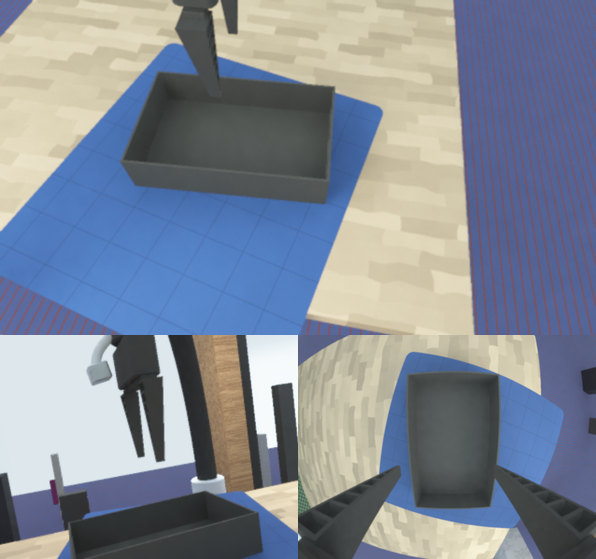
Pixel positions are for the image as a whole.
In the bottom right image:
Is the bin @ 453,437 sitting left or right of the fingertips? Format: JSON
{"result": "right"}
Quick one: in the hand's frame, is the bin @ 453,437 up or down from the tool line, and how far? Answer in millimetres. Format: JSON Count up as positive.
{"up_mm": 13}
